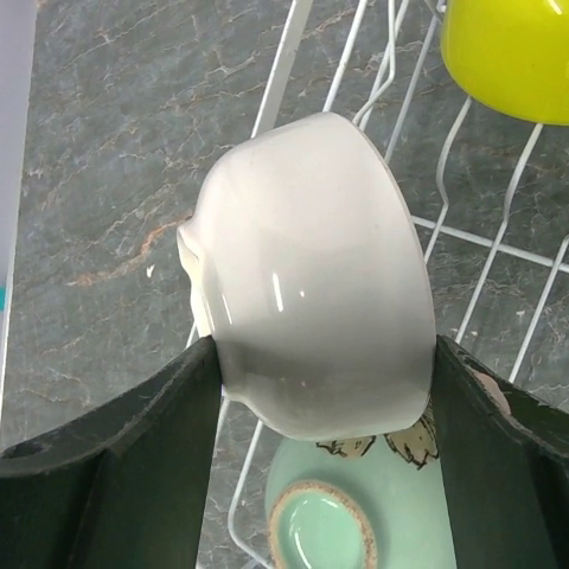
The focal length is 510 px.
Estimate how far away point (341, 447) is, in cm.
22.8
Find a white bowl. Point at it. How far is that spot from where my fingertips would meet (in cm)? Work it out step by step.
Where the fingertips would meet: pixel (326, 350), depth ≈ 14.9 cm
White bowl: pixel (301, 255), depth ≈ 12.7 cm
Forward = object depth − fingertip depth = 12.7 − 14.9 = -2.2 cm
Right of the fingertips ≈ -0.6 cm
Down from the fingertips ≈ -2.6 cm
Total distance = √(forward² + right² + down²) = √((-2.2)² + (-0.6)² + (-2.6)²) = 3.5 cm
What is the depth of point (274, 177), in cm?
13.2
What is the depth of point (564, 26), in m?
0.172
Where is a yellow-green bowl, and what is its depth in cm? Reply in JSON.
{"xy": [567, 62], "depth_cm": 17.6}
